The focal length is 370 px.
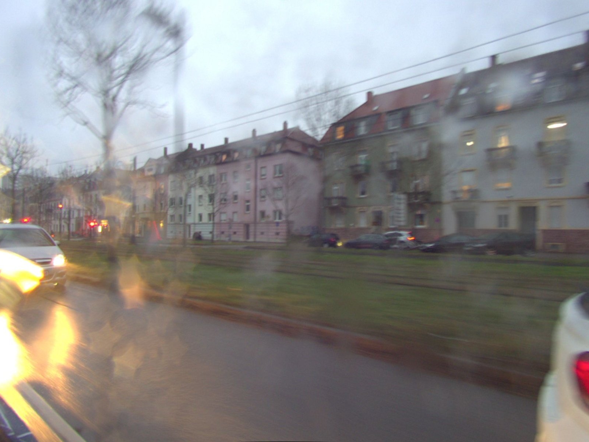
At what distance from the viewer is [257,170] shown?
53.6 meters

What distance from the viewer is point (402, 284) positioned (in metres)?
9.16

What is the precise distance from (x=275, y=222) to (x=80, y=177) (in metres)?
25.7

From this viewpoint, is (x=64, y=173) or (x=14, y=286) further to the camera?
(x=64, y=173)

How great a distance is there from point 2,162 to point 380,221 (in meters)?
34.8

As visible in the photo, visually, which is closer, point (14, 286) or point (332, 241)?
point (14, 286)

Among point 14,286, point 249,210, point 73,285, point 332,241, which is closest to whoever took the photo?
point 14,286

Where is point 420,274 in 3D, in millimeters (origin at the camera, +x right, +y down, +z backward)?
(3851, 1608, -11348)

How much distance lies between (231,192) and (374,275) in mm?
47855

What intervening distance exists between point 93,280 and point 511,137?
3469cm

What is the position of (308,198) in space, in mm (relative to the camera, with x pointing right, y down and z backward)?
(1992, -3159, -53063)

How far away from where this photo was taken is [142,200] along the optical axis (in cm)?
7347

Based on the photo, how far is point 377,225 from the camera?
42322 millimetres

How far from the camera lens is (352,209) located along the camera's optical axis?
141 feet

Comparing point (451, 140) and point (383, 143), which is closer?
point (451, 140)

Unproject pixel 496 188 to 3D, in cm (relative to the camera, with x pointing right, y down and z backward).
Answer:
(1814, -289, -3346)

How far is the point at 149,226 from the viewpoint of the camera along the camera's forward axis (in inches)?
2856

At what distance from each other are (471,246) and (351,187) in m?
20.6

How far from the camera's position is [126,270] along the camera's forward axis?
10.8 metres

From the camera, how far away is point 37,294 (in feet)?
29.2

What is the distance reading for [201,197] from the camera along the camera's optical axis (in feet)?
204

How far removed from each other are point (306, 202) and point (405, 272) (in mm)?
40776

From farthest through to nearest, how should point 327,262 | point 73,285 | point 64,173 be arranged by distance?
point 64,173
point 327,262
point 73,285
